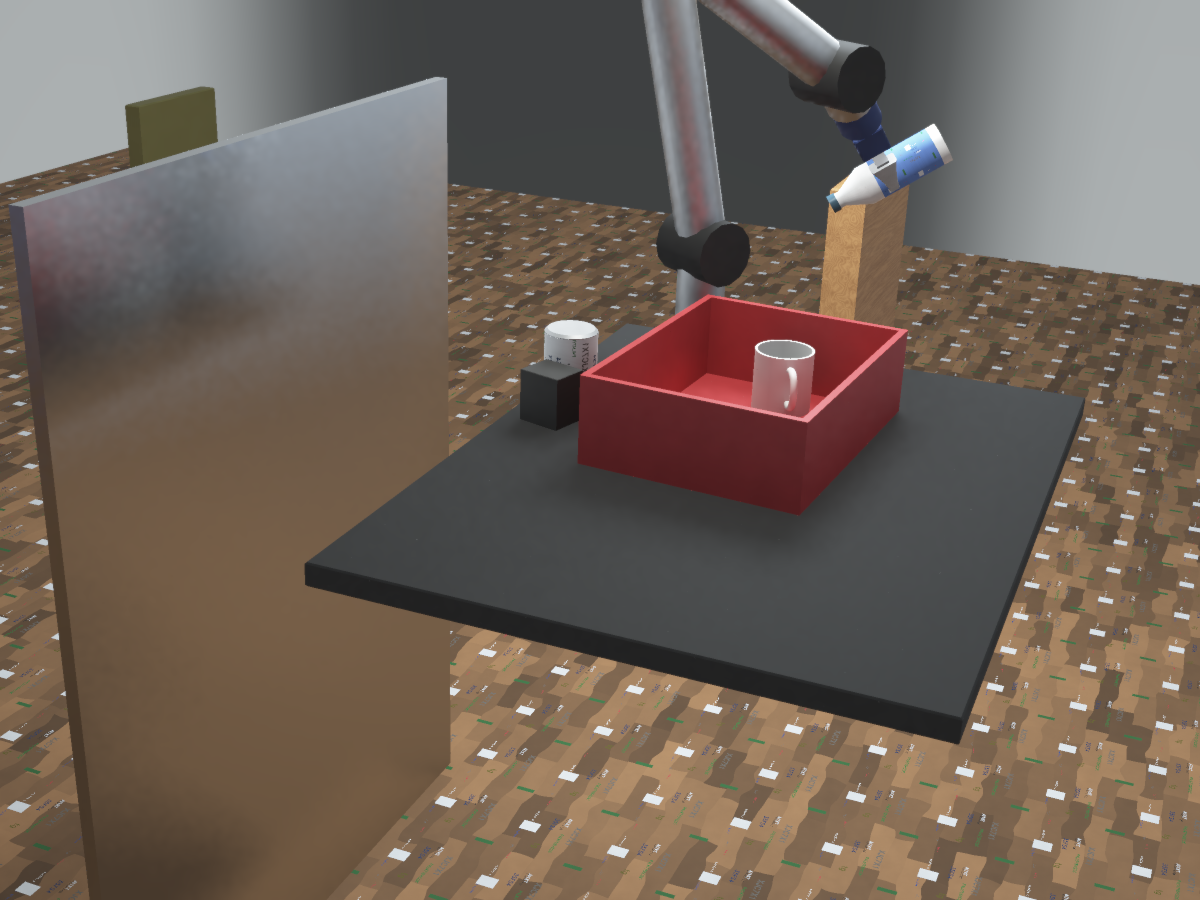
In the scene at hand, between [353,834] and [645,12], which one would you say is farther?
[353,834]

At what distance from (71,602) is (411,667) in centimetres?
97.2

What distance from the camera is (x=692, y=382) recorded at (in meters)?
2.260

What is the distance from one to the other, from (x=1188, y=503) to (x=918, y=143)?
218.3cm

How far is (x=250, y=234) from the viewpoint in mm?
2077

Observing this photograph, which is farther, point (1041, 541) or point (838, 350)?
point (1041, 541)

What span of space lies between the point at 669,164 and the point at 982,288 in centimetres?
407.8

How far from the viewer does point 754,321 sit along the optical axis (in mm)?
2240

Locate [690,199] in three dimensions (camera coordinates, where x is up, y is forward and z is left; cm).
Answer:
(36.3, 226.0, -13.1)

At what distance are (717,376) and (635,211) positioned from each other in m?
4.820

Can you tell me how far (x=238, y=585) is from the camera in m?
2.204

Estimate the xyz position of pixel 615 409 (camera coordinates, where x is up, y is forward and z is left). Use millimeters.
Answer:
(50, 1933, -19)

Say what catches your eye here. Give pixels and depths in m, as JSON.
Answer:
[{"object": "mug", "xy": [783, 377], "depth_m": 2.123}]

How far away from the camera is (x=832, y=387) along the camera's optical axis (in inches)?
87.34

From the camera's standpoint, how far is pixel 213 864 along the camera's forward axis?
2.276m

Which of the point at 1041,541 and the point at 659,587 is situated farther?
the point at 1041,541

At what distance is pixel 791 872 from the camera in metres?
2.736

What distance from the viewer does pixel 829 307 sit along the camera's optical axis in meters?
3.410
